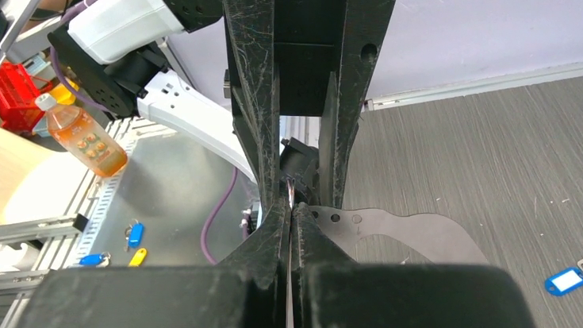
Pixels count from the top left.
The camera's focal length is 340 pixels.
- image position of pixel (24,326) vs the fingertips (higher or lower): Lower.
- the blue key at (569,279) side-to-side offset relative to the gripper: Right by 33 cm.
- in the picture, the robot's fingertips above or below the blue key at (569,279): Above.
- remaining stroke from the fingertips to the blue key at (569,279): 8 cm.
